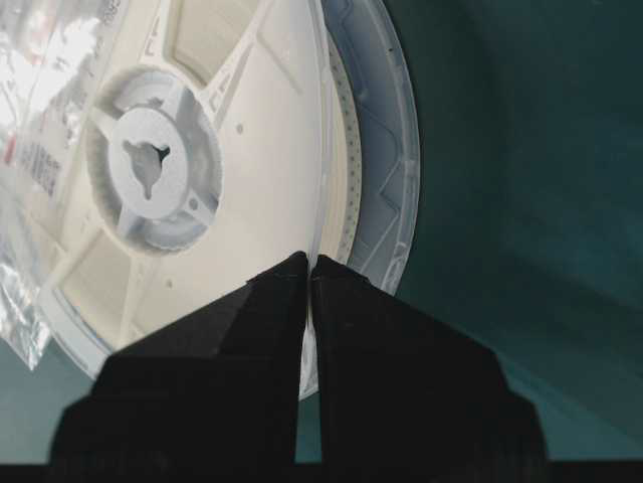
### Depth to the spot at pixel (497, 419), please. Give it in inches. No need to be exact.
3

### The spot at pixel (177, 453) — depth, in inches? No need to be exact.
3

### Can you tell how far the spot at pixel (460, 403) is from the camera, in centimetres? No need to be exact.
8

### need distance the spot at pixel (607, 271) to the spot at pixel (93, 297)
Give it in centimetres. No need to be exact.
18

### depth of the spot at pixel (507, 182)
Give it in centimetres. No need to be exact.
15

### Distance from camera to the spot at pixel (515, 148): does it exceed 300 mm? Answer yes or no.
no

